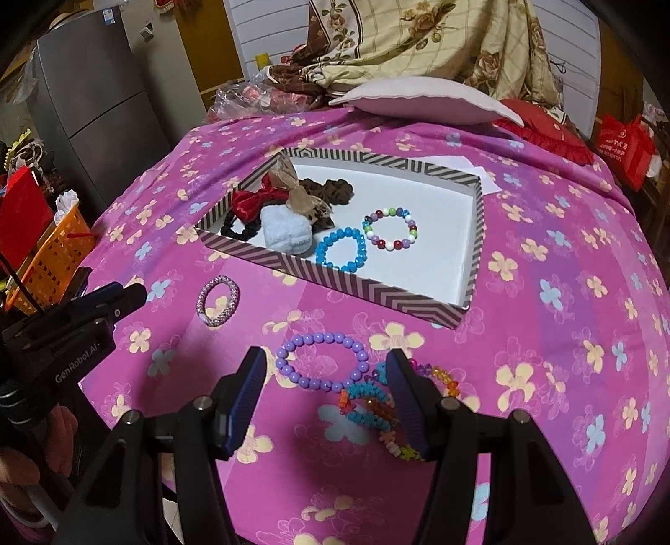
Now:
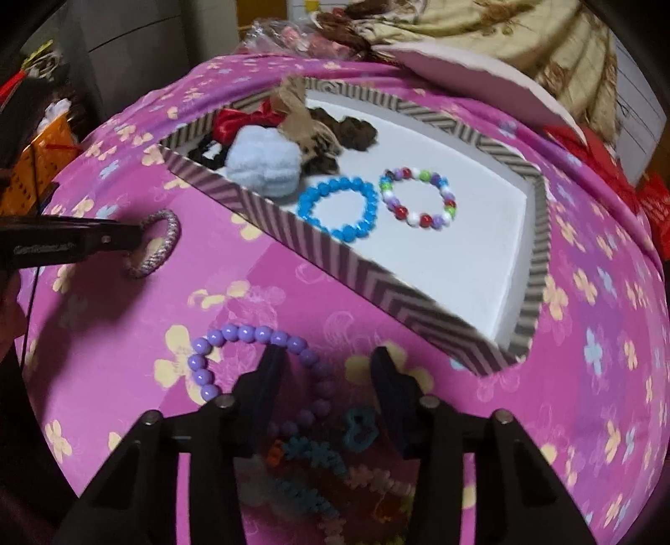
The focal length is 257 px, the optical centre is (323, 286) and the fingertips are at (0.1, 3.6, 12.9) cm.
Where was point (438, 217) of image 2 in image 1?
[406, 240]
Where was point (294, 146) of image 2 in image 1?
[304, 218]
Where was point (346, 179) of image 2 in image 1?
[340, 230]
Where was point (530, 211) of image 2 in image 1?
[474, 211]
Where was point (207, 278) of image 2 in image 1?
[271, 314]
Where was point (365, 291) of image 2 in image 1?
[370, 297]
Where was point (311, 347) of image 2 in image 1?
[347, 336]
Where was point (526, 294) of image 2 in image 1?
[470, 271]
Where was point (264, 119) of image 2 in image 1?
[269, 195]
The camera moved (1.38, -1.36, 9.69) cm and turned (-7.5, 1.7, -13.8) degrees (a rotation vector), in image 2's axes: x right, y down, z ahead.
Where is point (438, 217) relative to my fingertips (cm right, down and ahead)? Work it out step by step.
Same point in image 1: (406, 240)
Lens distortion: too large to triangulate
Depth by eye ~ 16.5 cm
Right of the camera ~ 8.2 cm
Down from the camera ~ -4.9 cm
From the fingertips = (right, down, depth) - fingertips = (8.2, -4.9, 16.5) - (0.1, 3.6, 12.9) = (8.1, -8.5, 3.6) cm
Between the fingers? no
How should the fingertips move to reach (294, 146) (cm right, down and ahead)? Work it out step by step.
Same point in image 1: (304, 218)
Lens distortion: too large to triangulate
Depth by eye ~ 15.3 cm
Right of the camera ~ -1.9 cm
Down from the camera ~ -9.4 cm
From the fingertips = (right, down, depth) - fingertips = (-1.9, -9.4, 15.3) - (0.1, 3.6, 12.9) = (-2.0, -13.0, 2.4) cm
Between the fingers? no
